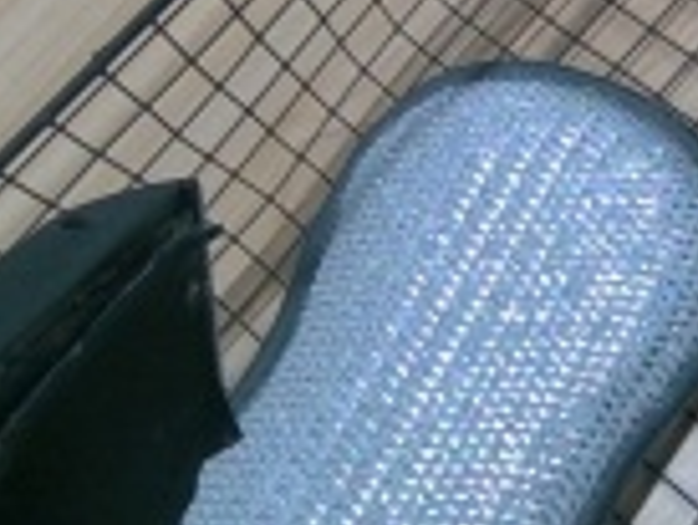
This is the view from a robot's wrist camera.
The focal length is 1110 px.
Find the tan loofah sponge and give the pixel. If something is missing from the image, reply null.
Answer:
null
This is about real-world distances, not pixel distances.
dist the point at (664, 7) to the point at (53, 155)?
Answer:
167mm
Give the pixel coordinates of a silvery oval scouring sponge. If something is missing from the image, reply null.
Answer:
(455, 415)
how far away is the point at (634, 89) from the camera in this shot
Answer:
255mm
